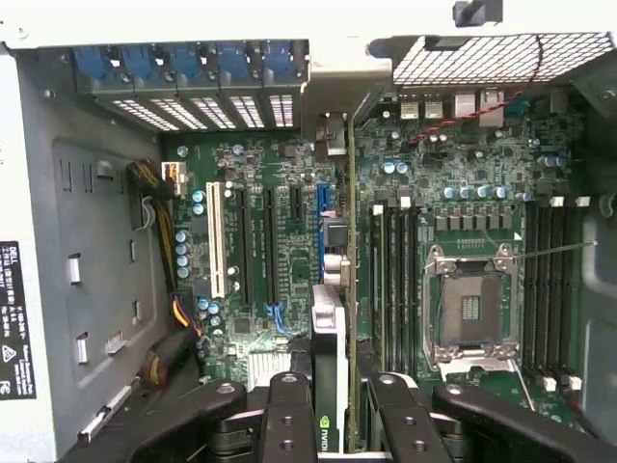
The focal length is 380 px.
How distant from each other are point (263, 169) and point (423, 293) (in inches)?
6.26

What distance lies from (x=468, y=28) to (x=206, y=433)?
0.16 m

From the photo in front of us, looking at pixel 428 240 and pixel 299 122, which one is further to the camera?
pixel 428 240

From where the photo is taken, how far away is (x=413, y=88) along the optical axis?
0.26m

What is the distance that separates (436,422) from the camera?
0.10 m

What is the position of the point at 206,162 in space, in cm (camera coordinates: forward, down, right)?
(28.9, -5.6, -7.7)

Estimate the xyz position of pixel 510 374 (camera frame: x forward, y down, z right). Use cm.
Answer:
(30.9, 11.4, 16.7)

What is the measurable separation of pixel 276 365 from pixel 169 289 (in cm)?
10.2

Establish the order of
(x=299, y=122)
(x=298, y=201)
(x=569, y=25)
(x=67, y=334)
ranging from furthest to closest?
(x=298, y=201)
(x=299, y=122)
(x=67, y=334)
(x=569, y=25)

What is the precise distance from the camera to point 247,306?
0.30 meters

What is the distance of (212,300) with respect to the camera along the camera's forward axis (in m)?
0.29

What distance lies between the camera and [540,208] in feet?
0.96

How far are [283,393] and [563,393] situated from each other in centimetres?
30.2

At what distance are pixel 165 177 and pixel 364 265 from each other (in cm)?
16.1

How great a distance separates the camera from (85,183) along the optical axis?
185 mm

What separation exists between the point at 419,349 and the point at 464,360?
0.114ft

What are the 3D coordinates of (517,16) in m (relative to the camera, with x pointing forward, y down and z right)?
(0.140, -0.082, 0.078)

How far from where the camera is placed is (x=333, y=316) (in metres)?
0.13

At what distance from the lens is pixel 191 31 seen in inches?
5.41

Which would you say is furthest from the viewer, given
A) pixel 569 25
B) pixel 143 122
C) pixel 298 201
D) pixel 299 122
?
pixel 298 201

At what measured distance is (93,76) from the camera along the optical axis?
0.17 metres

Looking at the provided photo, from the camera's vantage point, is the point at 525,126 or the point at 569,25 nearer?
the point at 569,25
